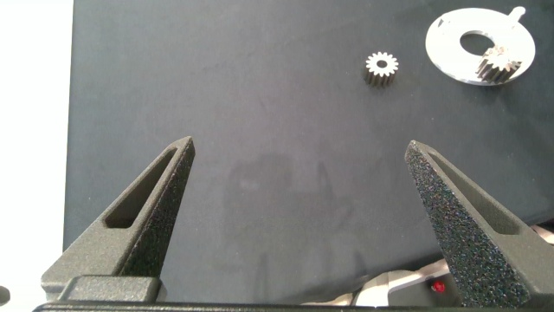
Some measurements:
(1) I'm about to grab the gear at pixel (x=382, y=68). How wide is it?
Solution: Something like 1.6 inches.
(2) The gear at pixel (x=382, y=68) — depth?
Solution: About 15.4 inches.
